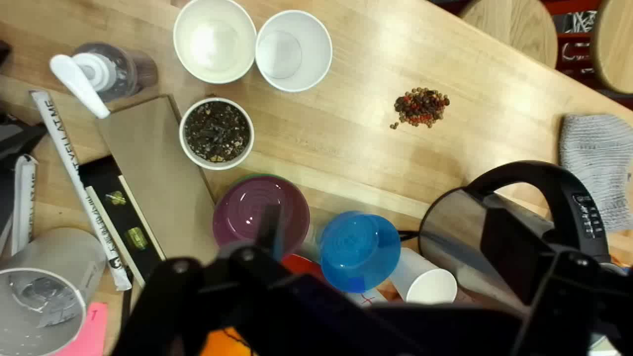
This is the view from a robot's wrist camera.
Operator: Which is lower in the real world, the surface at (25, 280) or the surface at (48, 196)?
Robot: the surface at (48, 196)
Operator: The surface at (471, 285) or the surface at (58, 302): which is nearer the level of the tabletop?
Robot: the surface at (58, 302)
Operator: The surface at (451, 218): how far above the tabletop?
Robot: approximately 1.7 inches
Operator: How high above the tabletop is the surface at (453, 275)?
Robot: approximately 3.1 inches
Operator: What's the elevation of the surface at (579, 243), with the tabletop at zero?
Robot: approximately 8.5 inches
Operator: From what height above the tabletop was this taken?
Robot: approximately 18.4 inches
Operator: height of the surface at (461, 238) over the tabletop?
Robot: approximately 3.0 inches
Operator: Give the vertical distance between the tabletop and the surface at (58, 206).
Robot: approximately 0.0 inches
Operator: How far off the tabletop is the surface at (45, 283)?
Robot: approximately 2.1 inches
